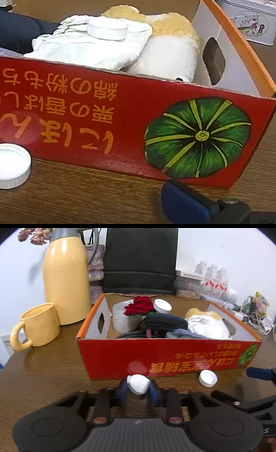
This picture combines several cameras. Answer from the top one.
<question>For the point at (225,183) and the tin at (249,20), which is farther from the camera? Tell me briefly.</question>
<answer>The tin at (249,20), I'd say.</answer>
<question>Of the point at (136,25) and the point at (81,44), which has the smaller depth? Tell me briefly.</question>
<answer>The point at (81,44), I think.</answer>
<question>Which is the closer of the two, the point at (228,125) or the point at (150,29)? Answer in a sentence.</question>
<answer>It's the point at (228,125).</answer>
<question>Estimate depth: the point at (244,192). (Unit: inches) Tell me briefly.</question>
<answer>Estimated at 7.8 inches.</answer>
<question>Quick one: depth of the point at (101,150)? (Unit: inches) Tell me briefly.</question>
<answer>7.0 inches, roughly.</answer>
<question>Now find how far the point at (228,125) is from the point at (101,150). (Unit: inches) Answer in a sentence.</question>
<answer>It comes to 2.9 inches.</answer>
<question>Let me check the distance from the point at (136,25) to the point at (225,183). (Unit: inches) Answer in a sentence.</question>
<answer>I'd say 5.7 inches.</answer>
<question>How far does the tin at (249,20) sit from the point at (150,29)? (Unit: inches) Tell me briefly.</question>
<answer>Best guess: 10.1 inches.</answer>
